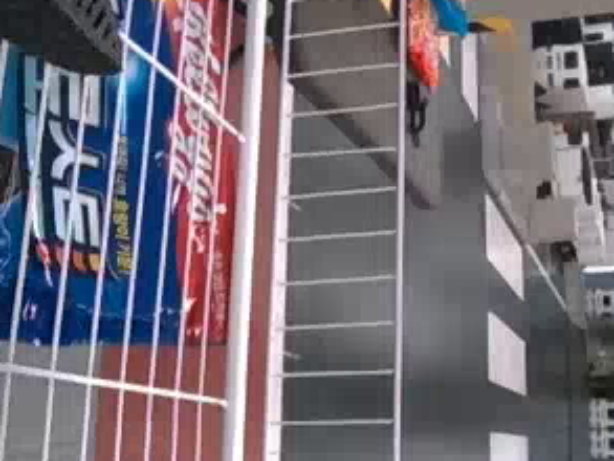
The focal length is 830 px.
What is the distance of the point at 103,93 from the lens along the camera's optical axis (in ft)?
1.51

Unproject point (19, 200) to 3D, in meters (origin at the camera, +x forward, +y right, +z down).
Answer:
(0.441, -0.140, -0.014)

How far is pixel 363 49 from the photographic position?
1317mm

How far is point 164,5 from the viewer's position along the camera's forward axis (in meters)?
0.49

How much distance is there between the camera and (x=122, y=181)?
466 millimetres

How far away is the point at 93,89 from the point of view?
1.504 feet

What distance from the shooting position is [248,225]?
0.51m

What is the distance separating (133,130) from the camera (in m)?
0.47

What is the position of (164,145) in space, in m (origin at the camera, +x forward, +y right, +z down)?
(0.481, -0.077, -0.046)

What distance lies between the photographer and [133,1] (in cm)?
47.2

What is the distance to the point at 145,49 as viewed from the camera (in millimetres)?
474
